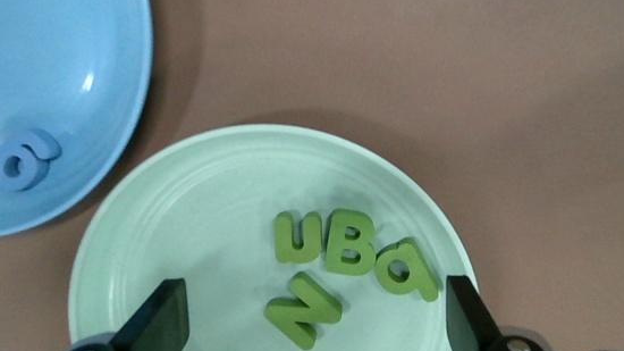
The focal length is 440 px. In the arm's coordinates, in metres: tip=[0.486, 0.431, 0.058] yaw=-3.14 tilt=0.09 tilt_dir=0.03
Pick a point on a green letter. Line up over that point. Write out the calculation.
Green letter: pixel (293, 315)
Where the gripper would land: (333, 232)
Gap right in the image ≈ -0.021 m
Gap up in the image ≈ -0.043 m
Image right, in the arm's axes = (cos(yaw), sin(yaw)) = (cos(-3.14), sin(-3.14)) = (-1.000, -0.002)
Image up, in the arm's axes = (-sin(yaw), cos(yaw)) = (0.002, -1.000)
Move = gap right × image right + gap up × image up = -0.021 × (-1.000, -0.002) + (-0.043) × (0.002, -1.000) = (0.021, 0.043) m
New position = tip + move = (0.486, 0.431) + (0.021, 0.043) = (0.507, 0.474) m
Distance to move = √(0.021² + 0.043²) = 0.048 m
Already lined up (within 0.02 m)? 0.048 ≥ 0.02, so no
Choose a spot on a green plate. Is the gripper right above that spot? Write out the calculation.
Green plate: pixel (192, 215)
Where the gripper would land: (333, 232)
Gap right in the image ≈ -0.073 m
Gap up in the image ≈ 0.007 m
Image right, in the arm's axes = (cos(yaw), sin(yaw)) = (cos(-3.14), sin(-3.14)) = (-1.000, -0.002)
Image up, in the arm's axes = (-sin(yaw), cos(yaw)) = (0.002, -1.000)
Move = gap right × image right + gap up × image up = -0.073 × (-1.000, -0.002) + 0.007 × (0.002, -1.000) = (0.073, -0.007) m
New position = tip + move = (0.486, 0.431) + (0.073, -0.007) = (0.559, 0.424) m
Distance to move = √(0.073² + (-0.007)²) = 0.073 m
Lined up (within 0.02 m)? 0.073 ≥ 0.02, so no
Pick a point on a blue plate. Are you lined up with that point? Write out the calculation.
Blue plate: pixel (66, 10)
Where the gripper would land: (333, 232)
Gap right in the image ≈ -0.133 m
Gap up in the image ≈ 0.110 m
Image right, in the arm's axes = (cos(yaw), sin(yaw)) = (cos(-3.14), sin(-3.14)) = (-1.000, -0.002)
Image up, in the arm's axes = (-sin(yaw), cos(yaw)) = (0.002, -1.000)
Move = gap right × image right + gap up × image up = -0.133 × (-1.000, -0.002) + 0.110 × (0.002, -1.000) = (0.133, -0.110) m
New position = tip + move = (0.486, 0.431) + (0.133, -0.110) = (0.619, 0.321) m
Distance to move = √(0.133² + (-0.110)²) = 0.173 m
Lined up (within 0.02 m)? 0.173 ≥ 0.02, so no
